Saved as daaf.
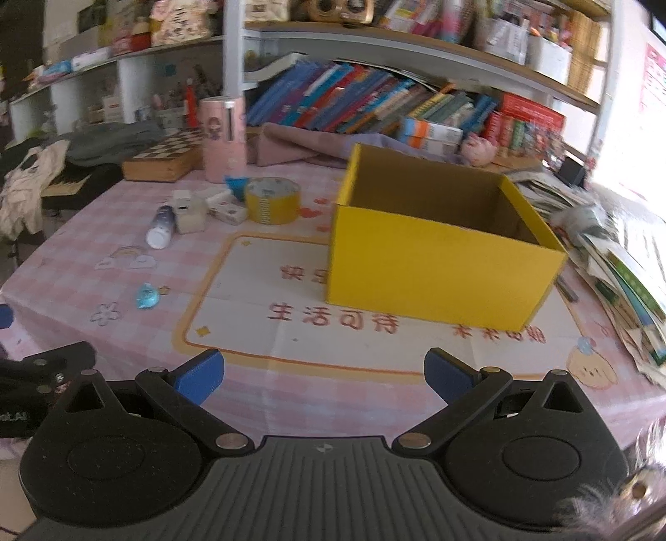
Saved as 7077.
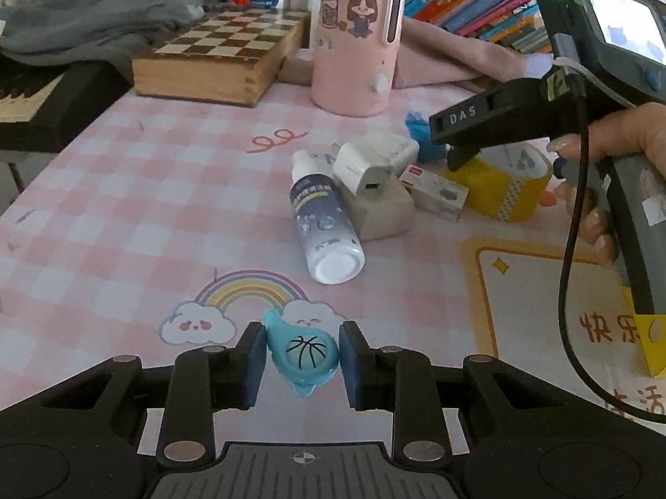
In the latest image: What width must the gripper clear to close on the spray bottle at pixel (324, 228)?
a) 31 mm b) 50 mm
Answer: a)
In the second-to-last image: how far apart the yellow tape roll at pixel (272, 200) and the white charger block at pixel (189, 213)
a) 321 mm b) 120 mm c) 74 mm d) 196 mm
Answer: b)
